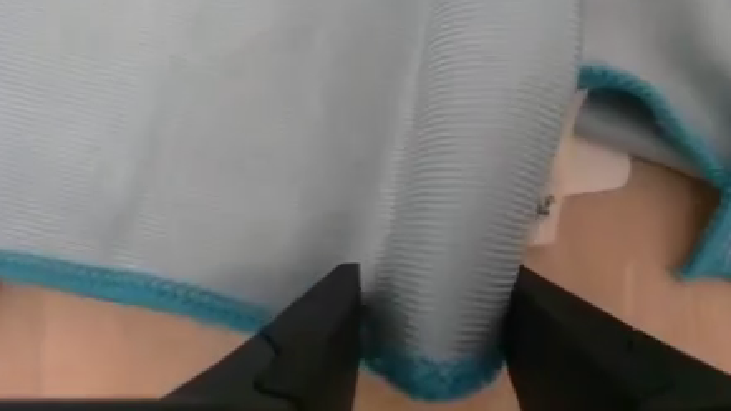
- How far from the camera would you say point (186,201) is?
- 4.7 in
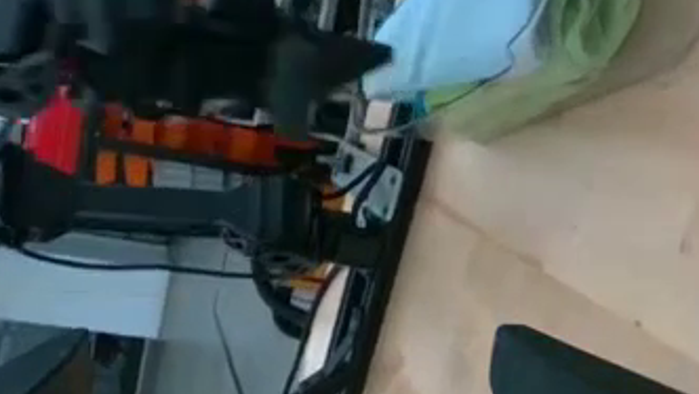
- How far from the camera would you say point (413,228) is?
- 27.4 in
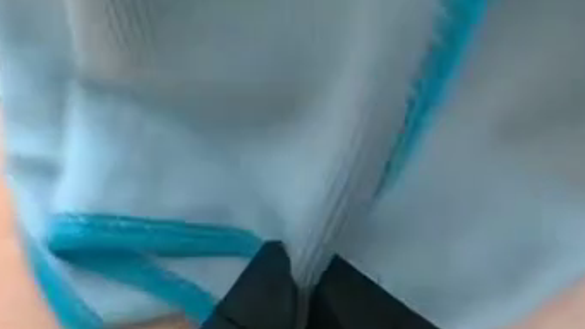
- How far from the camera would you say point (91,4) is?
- 4.0 in
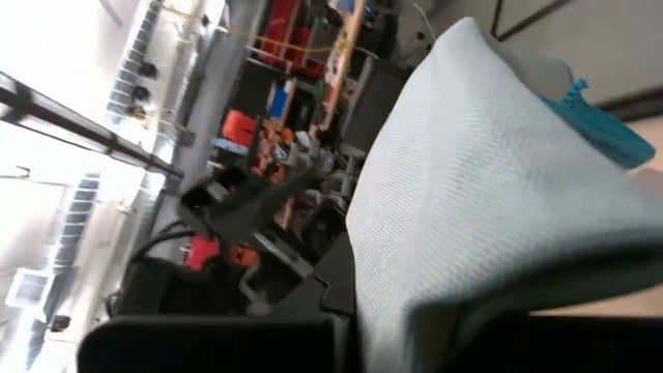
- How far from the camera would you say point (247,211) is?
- 8.4 in
